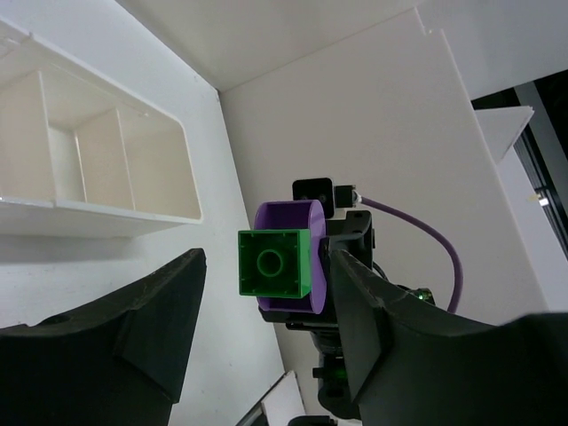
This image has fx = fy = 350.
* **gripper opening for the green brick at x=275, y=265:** 0.035 meters
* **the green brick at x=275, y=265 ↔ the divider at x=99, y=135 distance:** 0.307 meters
